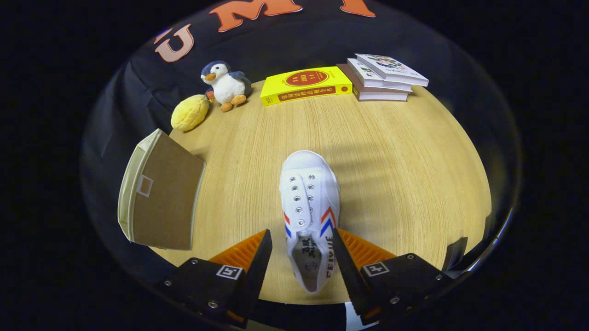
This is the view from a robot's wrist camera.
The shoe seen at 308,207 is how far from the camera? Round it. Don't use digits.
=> Seven inches.
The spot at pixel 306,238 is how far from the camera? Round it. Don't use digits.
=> Six inches.
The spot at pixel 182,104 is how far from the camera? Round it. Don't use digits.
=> Fourteen inches.
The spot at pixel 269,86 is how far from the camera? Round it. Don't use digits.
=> Fifteen inches.
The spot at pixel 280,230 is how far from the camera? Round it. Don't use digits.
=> Nine inches.
